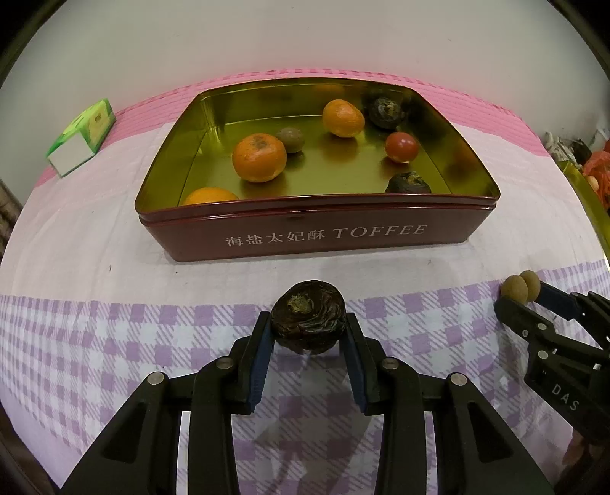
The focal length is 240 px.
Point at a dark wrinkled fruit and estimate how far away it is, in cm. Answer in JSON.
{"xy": [308, 315], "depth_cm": 10.5}
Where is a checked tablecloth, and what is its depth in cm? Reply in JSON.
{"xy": [114, 343], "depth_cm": 11.4}
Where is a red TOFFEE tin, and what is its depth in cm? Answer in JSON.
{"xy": [324, 238], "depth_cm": 13.5}
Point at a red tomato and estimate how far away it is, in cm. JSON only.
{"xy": [401, 147], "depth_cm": 17.3}
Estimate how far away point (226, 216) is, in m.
0.110
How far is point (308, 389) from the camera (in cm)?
11.0
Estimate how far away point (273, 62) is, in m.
0.302
